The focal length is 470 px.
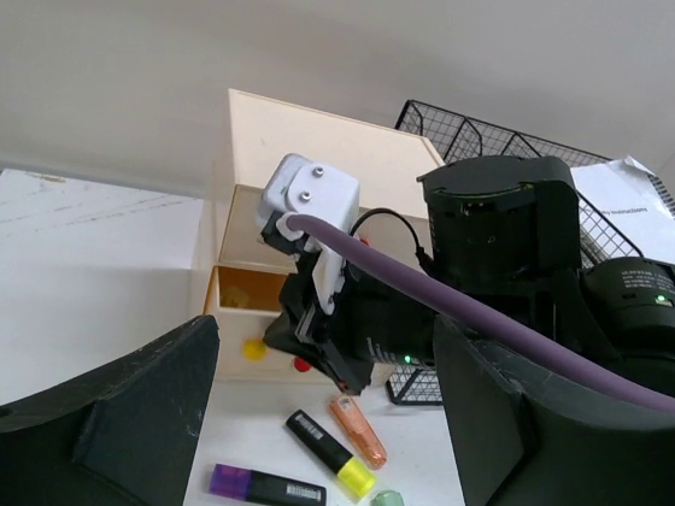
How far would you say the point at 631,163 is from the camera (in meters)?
0.68

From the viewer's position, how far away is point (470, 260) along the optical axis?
8.94 inches

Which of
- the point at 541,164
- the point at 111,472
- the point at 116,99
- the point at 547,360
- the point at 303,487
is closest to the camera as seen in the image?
the point at 111,472

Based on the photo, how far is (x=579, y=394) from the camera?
8.0 centimetres

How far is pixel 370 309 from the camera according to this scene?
27.7 centimetres

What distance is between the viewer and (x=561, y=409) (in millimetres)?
72

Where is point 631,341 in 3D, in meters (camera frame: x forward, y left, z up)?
(0.209, -0.133, -0.040)

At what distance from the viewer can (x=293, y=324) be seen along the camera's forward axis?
297mm

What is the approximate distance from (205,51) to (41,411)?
0.62 m

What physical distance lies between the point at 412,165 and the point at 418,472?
0.32m

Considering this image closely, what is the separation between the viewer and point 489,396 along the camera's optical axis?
92 mm

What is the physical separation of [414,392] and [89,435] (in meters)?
0.53

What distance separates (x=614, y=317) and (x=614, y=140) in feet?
2.50

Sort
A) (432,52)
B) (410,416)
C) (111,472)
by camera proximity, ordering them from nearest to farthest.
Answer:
(111,472), (410,416), (432,52)

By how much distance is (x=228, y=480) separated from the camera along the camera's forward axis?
1.312ft

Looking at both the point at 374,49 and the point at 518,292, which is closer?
the point at 518,292

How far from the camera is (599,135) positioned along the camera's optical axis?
32.69 inches

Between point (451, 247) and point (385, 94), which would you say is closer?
point (451, 247)

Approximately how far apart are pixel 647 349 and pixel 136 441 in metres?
0.21

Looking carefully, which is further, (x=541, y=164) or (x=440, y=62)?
(x=440, y=62)

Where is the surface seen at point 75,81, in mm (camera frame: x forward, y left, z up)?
(606, 333, 218)

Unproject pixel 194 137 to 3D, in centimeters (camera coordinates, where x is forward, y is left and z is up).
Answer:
(68.6, 20.6, 16.5)

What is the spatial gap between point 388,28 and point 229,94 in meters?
0.30
